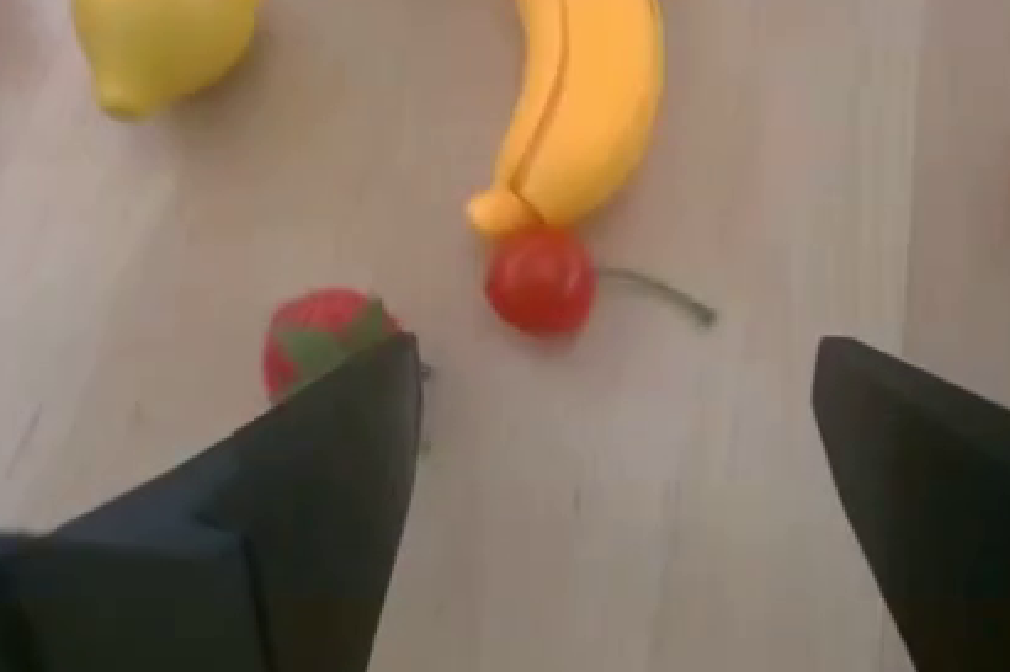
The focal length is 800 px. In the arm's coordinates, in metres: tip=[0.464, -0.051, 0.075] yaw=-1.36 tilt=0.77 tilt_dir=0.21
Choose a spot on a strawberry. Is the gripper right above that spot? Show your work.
Strawberry: at (326, 338)
Spot straight below the gripper: (570, 472)
Gap right in the image ≈ -0.052 m
Gap up in the image ≈ 0.023 m
Image right, in the arm's axes = (cos(yaw), sin(yaw)) = (cos(-1.36), sin(-1.36)) = (0.209, -0.978)
Image up, in the arm's axes = (-sin(yaw), cos(yaw)) = (0.978, 0.209)
Move = gap right · image right + gap up · image up = -0.052 · (0.209, -0.978) + 0.023 · (0.978, 0.209) = (0.012, 0.056) m
Target = tip + move = (0.464, -0.051) + (0.012, 0.056) = (0.476, 0.005) m
Length of the move = √(0.012² + 0.056²) = 0.057 m
Lined up (within 0.02 m)? 0.057 ≥ 0.02, so no
